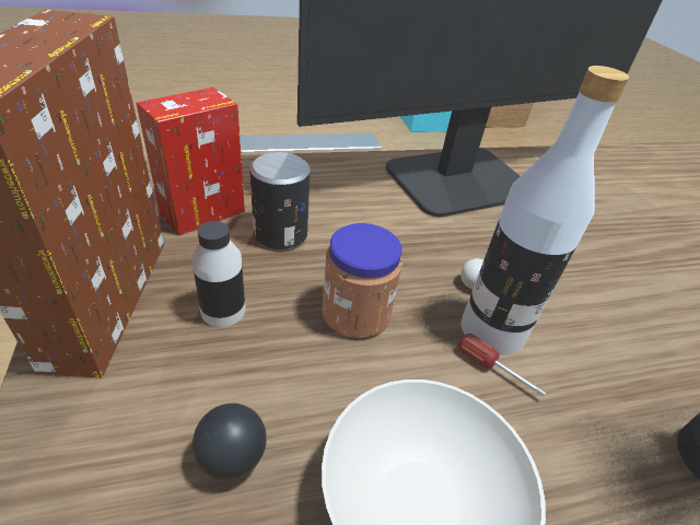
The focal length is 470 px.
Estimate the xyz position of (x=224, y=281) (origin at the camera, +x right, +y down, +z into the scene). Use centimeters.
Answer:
(-12.8, 2.0, 48.0)

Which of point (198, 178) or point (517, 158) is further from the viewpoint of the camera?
point (517, 158)

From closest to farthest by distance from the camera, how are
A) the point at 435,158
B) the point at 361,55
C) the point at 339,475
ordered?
the point at 339,475
the point at 361,55
the point at 435,158

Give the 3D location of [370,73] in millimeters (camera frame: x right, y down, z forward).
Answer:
(26, -244, 606)

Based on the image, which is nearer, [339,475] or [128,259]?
[339,475]

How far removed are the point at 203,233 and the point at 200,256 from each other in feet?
0.082

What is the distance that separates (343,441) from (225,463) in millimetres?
97

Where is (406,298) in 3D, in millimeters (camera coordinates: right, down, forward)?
(70, 44, 583)

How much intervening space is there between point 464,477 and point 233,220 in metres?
0.445

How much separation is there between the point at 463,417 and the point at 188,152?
1.413ft

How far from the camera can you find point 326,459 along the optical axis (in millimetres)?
362

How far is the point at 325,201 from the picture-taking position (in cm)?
72.5

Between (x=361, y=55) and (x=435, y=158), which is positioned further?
(x=435, y=158)

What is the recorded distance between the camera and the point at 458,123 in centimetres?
73.4

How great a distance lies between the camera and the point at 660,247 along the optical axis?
0.716 meters

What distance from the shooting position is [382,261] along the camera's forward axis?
46.5 centimetres

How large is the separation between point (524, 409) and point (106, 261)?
440mm

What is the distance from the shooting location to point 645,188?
33.49 inches

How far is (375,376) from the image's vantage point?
492 mm

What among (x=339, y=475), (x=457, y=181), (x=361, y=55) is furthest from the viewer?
(x=457, y=181)

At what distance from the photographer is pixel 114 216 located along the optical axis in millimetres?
462

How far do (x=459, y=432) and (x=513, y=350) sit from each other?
0.464ft

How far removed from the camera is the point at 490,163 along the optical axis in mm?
846
